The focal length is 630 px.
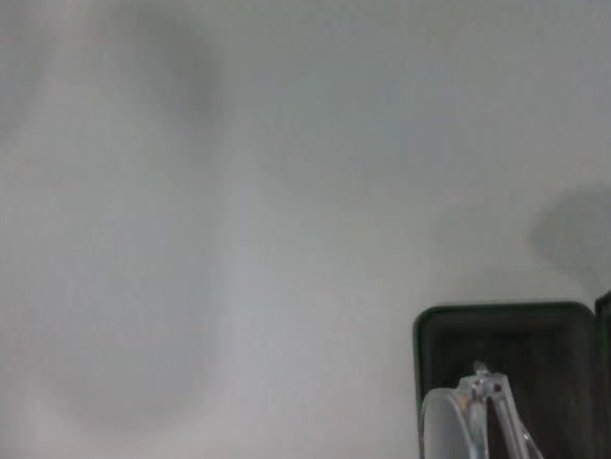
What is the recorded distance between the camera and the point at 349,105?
0.815ft

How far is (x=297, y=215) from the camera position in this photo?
9.49 inches

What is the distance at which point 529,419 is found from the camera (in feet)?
0.720

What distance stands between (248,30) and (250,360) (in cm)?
12.9

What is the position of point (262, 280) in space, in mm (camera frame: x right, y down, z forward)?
(-16, 19, 237)

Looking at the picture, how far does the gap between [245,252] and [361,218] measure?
46 millimetres

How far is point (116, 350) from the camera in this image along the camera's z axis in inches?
9.25

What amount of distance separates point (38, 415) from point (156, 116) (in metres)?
0.119

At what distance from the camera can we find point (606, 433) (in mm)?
218

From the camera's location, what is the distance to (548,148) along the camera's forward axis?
24.3 cm

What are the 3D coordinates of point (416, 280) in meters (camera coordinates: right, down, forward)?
(0.041, 0.019, 0.235)

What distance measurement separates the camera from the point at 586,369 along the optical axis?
22.2cm

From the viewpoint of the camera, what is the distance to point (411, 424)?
22.6 centimetres

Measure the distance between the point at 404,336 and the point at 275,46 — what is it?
12.4 centimetres
